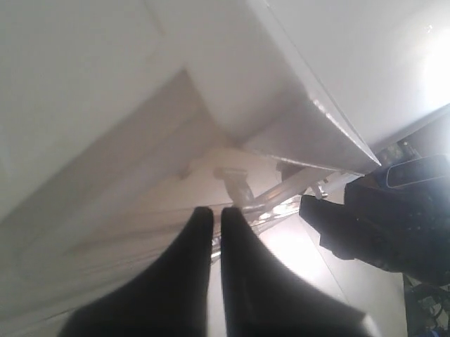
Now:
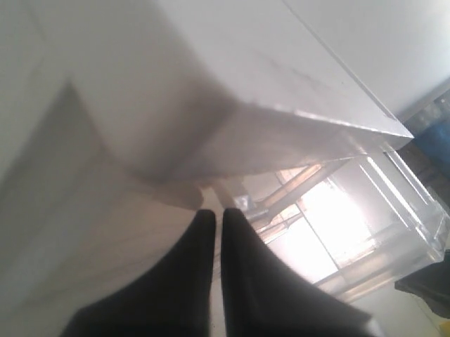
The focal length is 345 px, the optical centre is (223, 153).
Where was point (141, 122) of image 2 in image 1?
[230, 102]
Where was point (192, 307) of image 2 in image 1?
on the gripper
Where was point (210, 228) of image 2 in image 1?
on the gripper
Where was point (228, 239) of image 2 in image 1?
on the gripper
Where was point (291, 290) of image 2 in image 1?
on the gripper
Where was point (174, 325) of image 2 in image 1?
on the gripper
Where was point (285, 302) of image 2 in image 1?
on the gripper
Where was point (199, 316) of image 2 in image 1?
on the gripper
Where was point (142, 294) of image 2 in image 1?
on the gripper
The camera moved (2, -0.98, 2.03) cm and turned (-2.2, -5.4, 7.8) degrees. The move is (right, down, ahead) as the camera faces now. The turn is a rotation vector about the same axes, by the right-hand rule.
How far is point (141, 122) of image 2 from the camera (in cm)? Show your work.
In image 1: (230, 102)
Lens distortion: small
With the camera's turn undone = (230, 102) rotated by (2.2, 5.4, -7.8) degrees = (255, 85)
Parallax in x = 255 - 141 = 114 px
Pixels from centre = 255 - 223 = 32 px
Depth = (focal length * move right - pixels from centre * move ahead) / parallax = (345 * 2 - 32 * 2.03) / 114 = (690 - 64.96) / 114 = 625.04 / 114 = 5.5 cm
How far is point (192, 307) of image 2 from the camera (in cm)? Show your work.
In image 1: it moves with the camera, so can't triangulate
Depth by eye ≈ 6.0 cm
